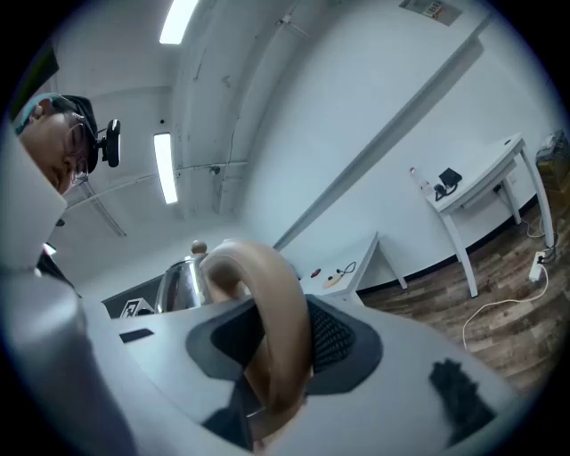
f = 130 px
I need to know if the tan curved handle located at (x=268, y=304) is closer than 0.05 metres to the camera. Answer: no
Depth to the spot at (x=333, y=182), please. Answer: 1.4 metres
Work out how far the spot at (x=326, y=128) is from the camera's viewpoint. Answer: 1.2 metres
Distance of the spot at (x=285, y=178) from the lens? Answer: 1.8 metres
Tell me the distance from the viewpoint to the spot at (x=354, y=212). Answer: 1.4 metres
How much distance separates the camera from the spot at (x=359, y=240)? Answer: 1.5 metres
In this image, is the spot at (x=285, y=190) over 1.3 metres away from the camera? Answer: yes
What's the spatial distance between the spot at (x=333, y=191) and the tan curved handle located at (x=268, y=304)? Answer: 1.6 metres
